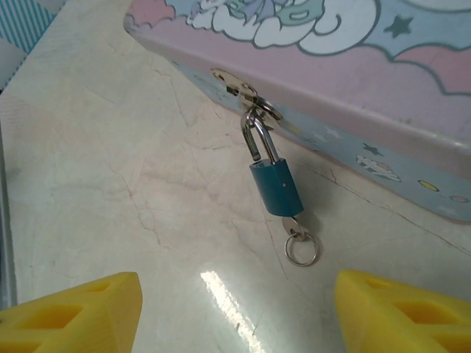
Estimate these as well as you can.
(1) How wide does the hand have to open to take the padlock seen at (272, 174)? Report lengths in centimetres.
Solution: Looks like 1.6 cm.
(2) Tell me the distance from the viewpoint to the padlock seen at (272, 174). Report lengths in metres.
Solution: 0.125 m, roughly.
